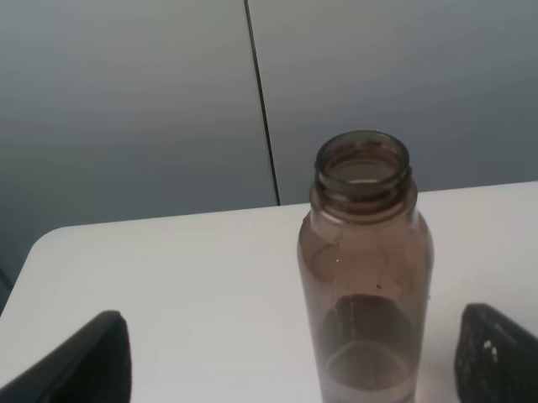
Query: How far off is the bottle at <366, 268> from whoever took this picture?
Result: 8.5 in
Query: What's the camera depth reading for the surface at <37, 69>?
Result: 21.2 in
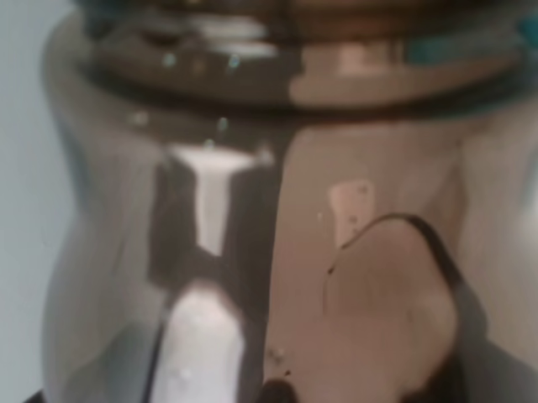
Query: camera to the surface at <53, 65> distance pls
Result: 12.9 in
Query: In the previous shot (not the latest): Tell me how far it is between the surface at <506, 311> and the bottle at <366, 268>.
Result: 8.4 in
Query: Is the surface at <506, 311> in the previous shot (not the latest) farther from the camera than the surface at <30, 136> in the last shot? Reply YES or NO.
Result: YES
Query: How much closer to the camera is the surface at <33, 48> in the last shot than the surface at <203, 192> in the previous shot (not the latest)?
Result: 13.2 in
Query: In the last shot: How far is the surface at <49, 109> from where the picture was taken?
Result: 12.9 in
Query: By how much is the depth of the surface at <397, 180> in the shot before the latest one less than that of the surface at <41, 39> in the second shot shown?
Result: 5.0 in
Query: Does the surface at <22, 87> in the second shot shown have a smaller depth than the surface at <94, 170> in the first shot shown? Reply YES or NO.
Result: YES
